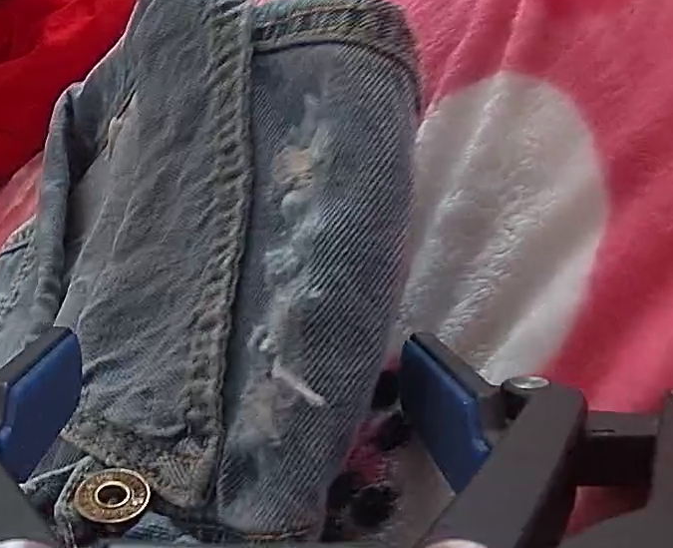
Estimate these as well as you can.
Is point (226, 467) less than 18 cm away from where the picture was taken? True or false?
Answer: true
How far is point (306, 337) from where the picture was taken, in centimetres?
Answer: 13.5 cm
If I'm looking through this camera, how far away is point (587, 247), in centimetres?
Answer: 14.2 cm
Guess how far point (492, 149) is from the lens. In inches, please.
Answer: 6.9 in
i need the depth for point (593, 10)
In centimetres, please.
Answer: 16.5 cm
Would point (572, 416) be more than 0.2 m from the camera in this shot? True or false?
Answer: false
